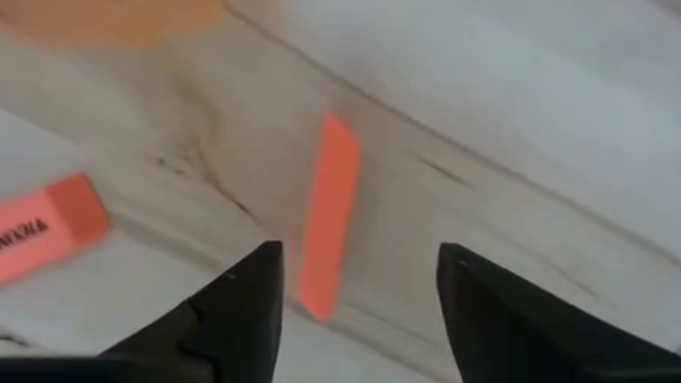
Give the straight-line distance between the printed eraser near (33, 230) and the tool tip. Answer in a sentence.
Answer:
I'd put it at 4 inches.
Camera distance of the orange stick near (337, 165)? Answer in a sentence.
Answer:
It's about 6 inches away.
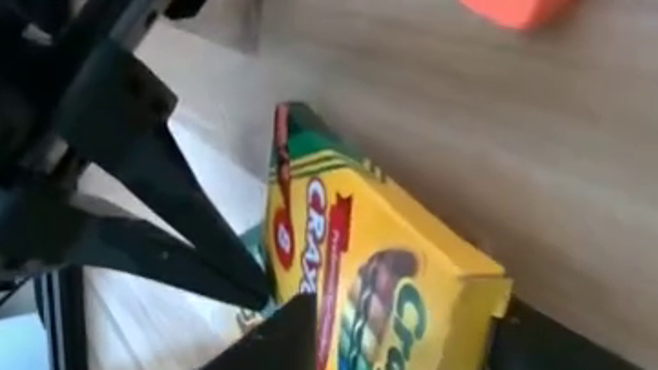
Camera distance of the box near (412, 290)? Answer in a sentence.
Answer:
It's about 4 inches away.
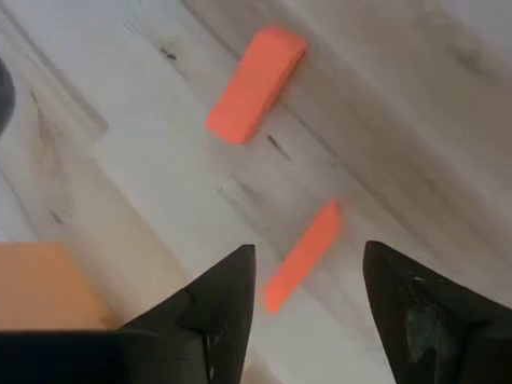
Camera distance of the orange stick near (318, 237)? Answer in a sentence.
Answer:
It's about 7 inches away.
